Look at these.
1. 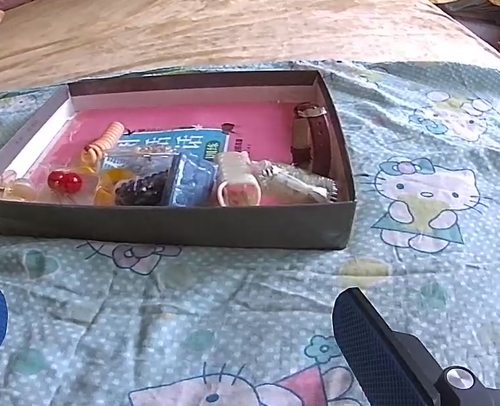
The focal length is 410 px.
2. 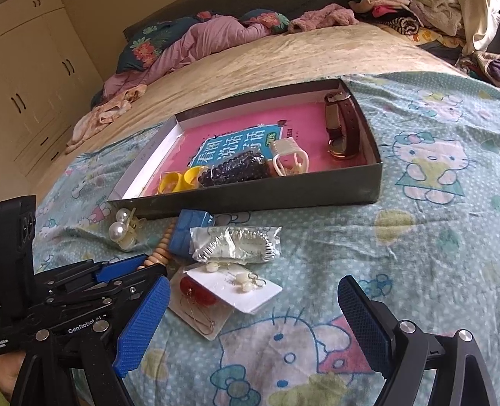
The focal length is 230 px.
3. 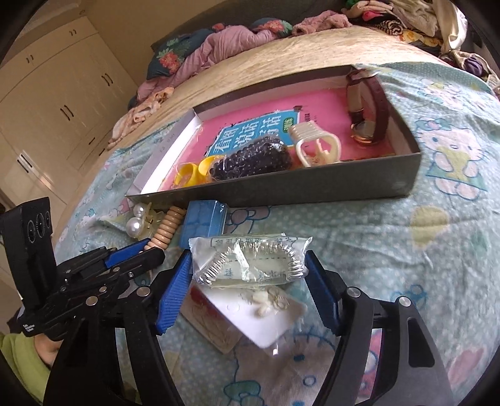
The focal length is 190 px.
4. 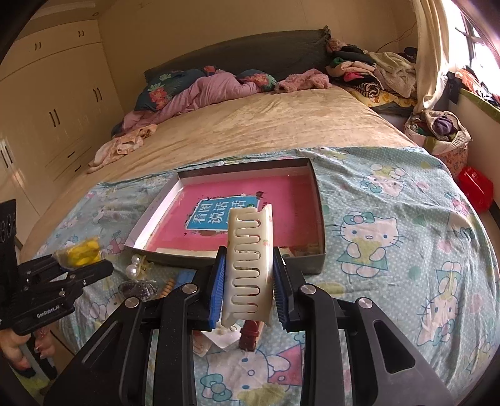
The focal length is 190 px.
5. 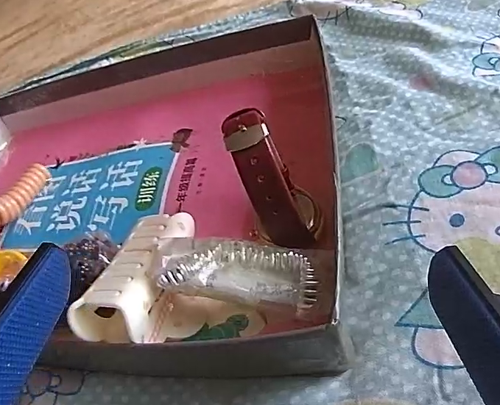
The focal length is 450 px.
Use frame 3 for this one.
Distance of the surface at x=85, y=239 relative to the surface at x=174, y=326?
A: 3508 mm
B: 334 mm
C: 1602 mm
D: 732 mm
B

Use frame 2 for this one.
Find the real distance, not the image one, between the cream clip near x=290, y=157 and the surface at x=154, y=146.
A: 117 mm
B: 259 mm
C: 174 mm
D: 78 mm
B

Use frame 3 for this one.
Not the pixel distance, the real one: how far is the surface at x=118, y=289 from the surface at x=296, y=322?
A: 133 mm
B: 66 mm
A

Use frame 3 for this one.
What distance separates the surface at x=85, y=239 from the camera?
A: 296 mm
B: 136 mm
A

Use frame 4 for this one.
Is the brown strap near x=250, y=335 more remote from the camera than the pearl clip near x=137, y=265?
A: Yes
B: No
B

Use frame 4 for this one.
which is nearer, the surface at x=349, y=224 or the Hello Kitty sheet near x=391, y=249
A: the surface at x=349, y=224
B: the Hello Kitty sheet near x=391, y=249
B

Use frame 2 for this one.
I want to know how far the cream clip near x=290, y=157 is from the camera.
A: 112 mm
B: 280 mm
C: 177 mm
C

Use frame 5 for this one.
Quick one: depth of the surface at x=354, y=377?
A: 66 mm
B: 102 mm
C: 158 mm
C

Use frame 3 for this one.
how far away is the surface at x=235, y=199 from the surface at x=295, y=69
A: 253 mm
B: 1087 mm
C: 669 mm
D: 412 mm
D

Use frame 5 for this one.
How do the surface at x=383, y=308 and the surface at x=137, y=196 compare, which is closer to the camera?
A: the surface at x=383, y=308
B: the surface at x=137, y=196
A

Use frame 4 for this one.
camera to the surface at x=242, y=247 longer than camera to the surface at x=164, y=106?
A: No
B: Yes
A

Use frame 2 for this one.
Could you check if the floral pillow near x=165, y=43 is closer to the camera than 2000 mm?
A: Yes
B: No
A

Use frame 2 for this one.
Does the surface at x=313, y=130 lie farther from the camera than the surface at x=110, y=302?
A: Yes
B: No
A

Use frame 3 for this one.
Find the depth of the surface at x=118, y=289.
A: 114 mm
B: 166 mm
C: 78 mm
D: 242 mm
A

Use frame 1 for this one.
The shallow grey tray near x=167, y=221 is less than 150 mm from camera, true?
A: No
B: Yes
A

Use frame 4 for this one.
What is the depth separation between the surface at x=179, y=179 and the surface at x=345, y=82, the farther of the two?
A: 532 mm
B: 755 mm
B

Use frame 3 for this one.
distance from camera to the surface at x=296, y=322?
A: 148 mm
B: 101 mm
B

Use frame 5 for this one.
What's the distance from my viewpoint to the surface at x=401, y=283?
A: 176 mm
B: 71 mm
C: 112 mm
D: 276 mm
A

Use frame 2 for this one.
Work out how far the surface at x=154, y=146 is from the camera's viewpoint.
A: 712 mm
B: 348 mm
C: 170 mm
B

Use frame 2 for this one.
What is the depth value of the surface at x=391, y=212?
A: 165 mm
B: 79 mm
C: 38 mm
A

